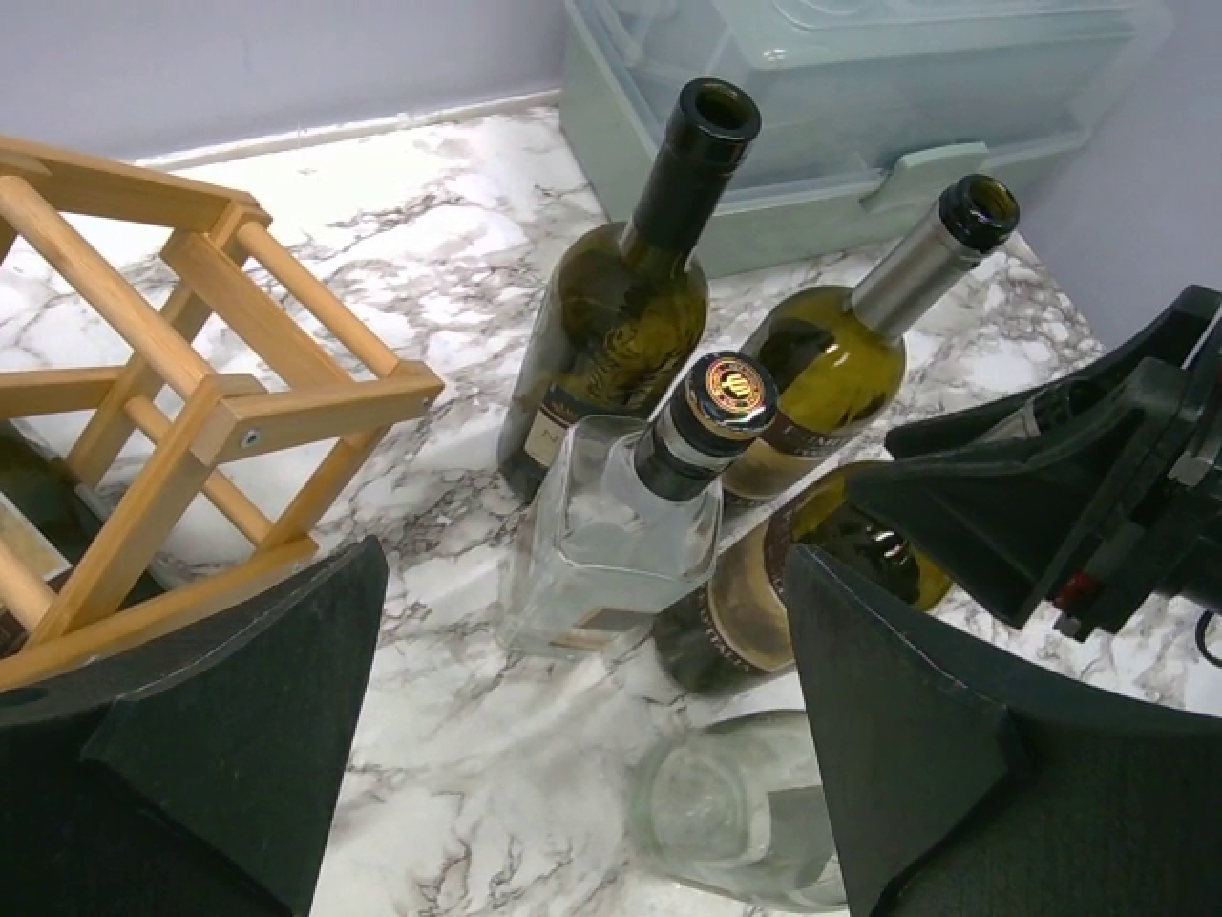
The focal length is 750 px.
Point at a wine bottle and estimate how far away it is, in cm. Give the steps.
Location: (617, 333)
Opposite edges: (561, 258), (703, 329)
Size in pixels = √((703 − 561)² + (329 − 258)²) = 159 px
True size ≈ 7.0 cm
Distance = focal length × true size ÷ size in pixels = 750 × 7.0 ÷ 159 = 33.0 cm
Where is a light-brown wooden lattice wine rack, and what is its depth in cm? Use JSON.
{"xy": [231, 419], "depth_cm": 21.1}
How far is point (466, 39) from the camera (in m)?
0.564
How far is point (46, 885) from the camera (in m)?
0.065
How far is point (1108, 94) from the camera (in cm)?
61.7
